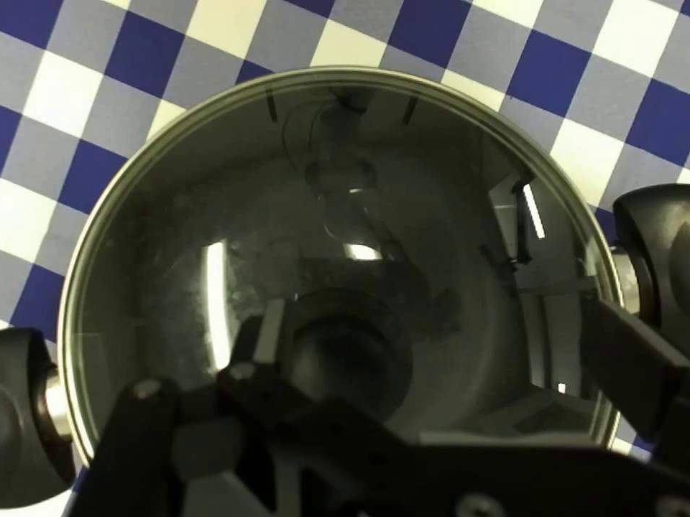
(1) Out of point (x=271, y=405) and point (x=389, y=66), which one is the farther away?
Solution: Point (x=389, y=66) is deeper.
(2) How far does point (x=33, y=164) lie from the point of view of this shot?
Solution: That's 13.5 inches.
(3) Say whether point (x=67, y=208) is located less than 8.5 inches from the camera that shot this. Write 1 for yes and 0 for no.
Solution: 0
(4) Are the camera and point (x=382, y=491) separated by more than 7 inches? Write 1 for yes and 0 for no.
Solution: 0
